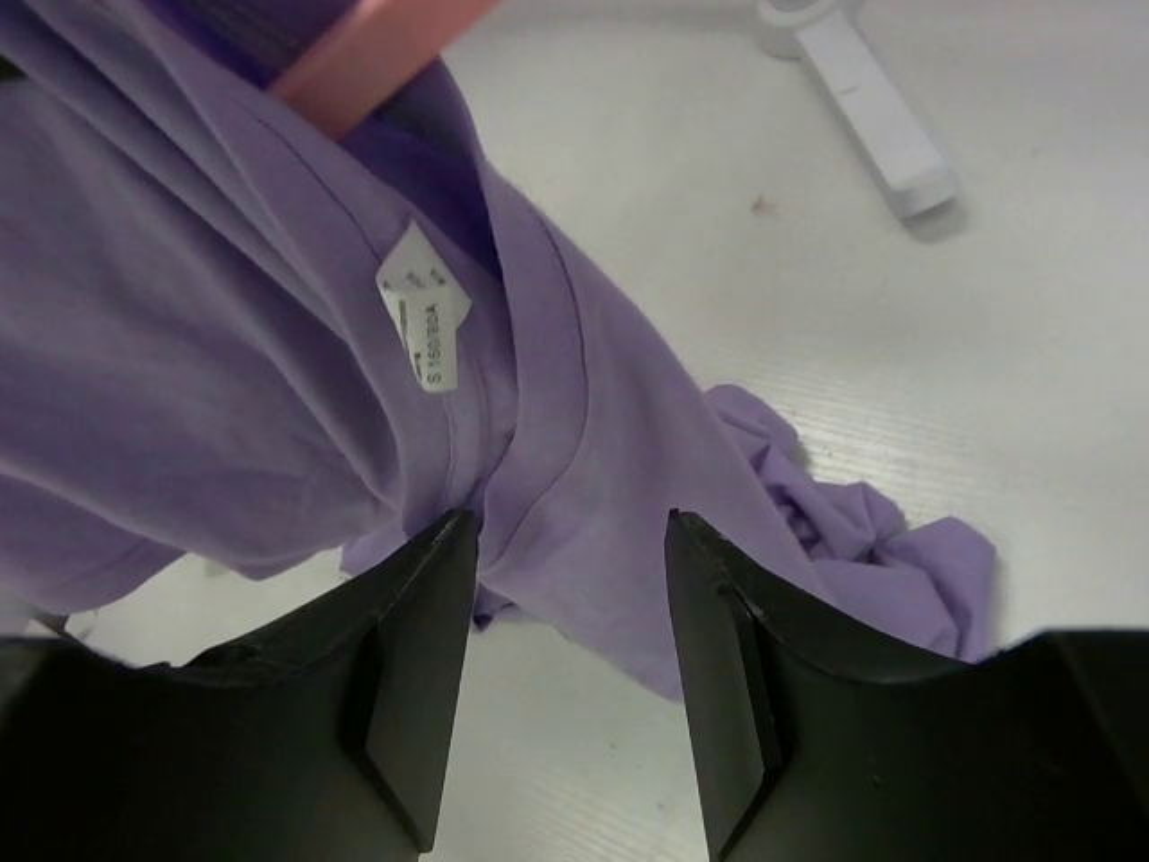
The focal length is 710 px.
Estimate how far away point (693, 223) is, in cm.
44.5
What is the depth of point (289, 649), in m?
0.078
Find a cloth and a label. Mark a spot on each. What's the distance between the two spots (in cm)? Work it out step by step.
Cloth: pixel (212, 399), depth ~ 17.9 cm
Label: pixel (424, 297), depth ~ 15.5 cm
Offset in the image plane ~ 6.3 cm
Depth offset = 17.9 - 15.5 = 2.4 cm
Straight-line distance = sqrt(offset in the image plane**2 + depth offset**2) = sqrt(6.3**2 + 2.4**2) = 6.7 cm
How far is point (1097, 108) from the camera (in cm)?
35.7
